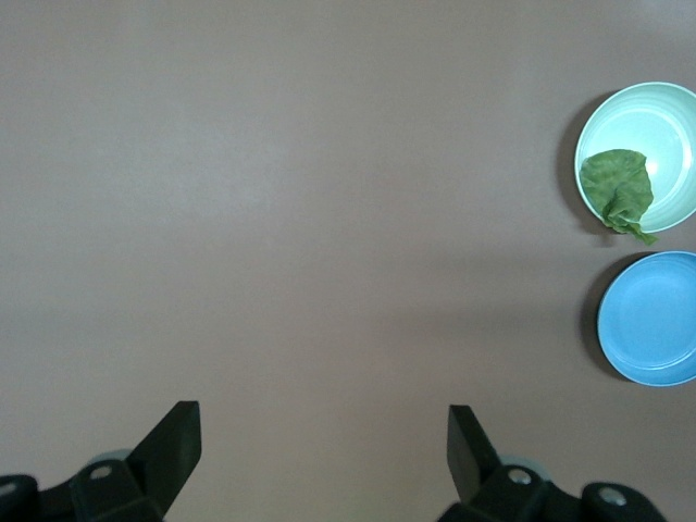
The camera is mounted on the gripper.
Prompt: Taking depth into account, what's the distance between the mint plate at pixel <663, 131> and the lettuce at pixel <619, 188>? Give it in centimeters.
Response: 9.8 centimeters

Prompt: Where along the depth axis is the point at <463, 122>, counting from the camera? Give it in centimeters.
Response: 57.5 centimeters

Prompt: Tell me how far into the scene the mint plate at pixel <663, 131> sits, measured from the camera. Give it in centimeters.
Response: 57.5 centimeters

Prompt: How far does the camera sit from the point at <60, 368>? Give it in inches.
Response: 24.0 inches

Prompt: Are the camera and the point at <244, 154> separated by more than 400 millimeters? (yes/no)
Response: Yes

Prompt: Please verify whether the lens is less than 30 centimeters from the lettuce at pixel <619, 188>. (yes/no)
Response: No

